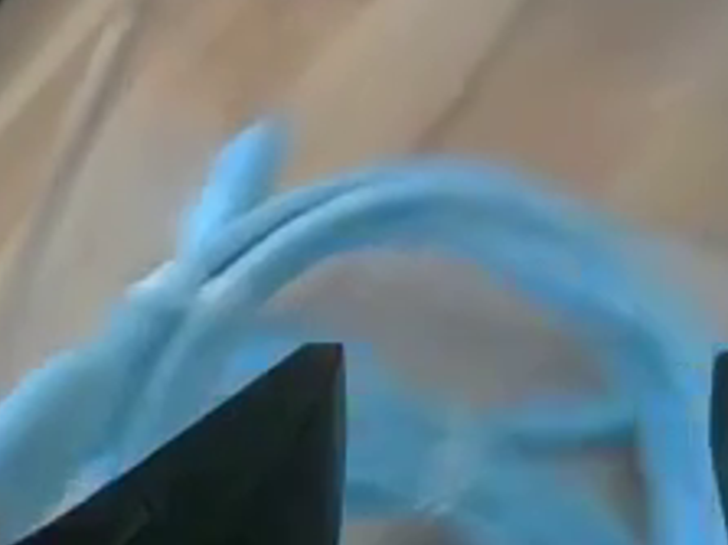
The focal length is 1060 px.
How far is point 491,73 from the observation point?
29.1 cm

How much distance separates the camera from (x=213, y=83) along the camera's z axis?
0.30 metres

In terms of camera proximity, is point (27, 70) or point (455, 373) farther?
point (27, 70)

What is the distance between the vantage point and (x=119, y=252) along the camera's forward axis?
29.3cm

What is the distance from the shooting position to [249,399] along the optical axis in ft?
0.31

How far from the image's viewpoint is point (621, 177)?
277mm

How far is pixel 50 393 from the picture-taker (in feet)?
0.67

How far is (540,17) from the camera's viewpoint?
29.4 cm

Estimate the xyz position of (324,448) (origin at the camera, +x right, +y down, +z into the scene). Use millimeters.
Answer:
(-3, 15, 94)

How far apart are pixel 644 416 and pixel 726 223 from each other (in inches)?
2.35

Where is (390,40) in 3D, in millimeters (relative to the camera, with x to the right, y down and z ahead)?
(8, -66, 299)

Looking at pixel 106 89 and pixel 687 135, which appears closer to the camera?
pixel 687 135

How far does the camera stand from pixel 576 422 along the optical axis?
25.4cm

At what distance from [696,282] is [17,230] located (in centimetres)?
18.4

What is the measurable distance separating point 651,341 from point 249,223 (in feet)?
0.30

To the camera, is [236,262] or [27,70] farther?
[27,70]

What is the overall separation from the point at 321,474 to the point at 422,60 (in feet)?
0.72

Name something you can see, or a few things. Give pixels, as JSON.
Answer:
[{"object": "coiled light-blue cable", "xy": [458, 363]}]
